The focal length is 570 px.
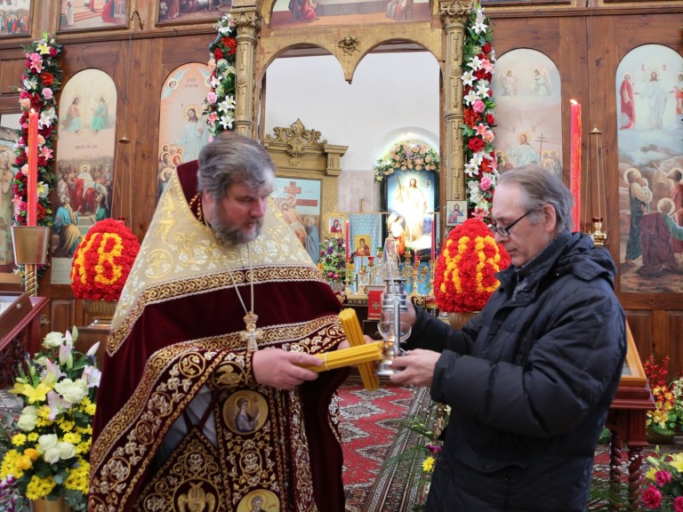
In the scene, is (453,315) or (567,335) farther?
(453,315)

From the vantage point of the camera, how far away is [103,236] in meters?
4.75

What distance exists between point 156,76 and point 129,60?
0.49 meters

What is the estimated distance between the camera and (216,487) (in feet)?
6.85

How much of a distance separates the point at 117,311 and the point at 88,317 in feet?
19.7

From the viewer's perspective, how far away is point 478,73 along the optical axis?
21.4 ft

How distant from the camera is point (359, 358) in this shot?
5.80ft

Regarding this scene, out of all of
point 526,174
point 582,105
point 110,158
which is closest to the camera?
point 526,174

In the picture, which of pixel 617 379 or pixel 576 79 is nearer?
pixel 617 379

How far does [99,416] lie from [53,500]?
1.50 meters

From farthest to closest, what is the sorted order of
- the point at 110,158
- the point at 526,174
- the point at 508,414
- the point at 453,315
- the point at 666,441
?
the point at 110,158
the point at 666,441
the point at 453,315
the point at 526,174
the point at 508,414

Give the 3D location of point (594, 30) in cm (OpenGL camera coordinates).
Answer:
(297, 264, -658)

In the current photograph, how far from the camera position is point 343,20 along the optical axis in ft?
23.4

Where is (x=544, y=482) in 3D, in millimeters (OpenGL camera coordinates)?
(605, -673, -1675)

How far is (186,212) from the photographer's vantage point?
7.23 ft

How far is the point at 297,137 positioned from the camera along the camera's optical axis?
1376 cm

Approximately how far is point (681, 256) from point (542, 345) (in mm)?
5627

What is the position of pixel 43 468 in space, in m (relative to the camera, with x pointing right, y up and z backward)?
(-1.57, -1.13, -3.07)

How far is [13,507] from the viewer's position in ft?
9.89

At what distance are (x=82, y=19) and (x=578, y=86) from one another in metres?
6.66

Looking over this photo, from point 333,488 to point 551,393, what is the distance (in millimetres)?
1117

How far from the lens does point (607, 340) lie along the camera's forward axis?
1.63 metres

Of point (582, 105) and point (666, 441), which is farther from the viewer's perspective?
point (582, 105)
